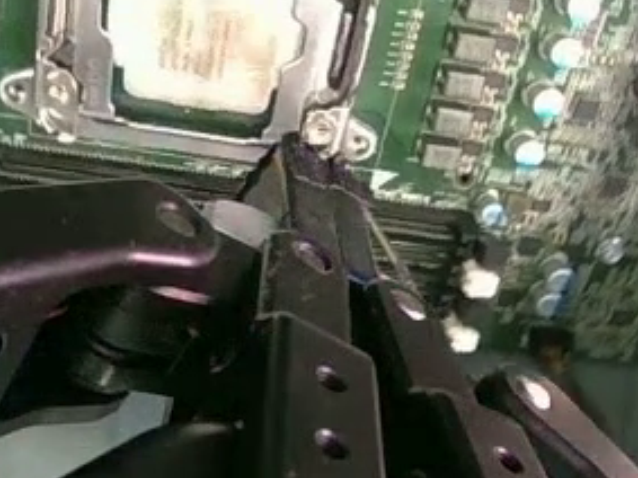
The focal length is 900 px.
What's the distance to the cpu at [201, 21] from the camera position? Give it in cm.
22.0 cm from the camera.
Compute the depth of the spot at pixel [287, 204] in camera coordinates. Give it in cm.
It's about 14.1 cm away.
Which of the spot at pixel [174, 395] and the spot at pixel [632, 68] is at the front, depth-wise?
Going with the spot at pixel [174, 395].
Is the spot at pixel [598, 145] farther from the camera than the spot at pixel [438, 350]? Reply YES or NO.
YES
Estimate the distance between the camera and the spot at pixel [296, 285]. Give it in cm.
11.2 cm, roughly.
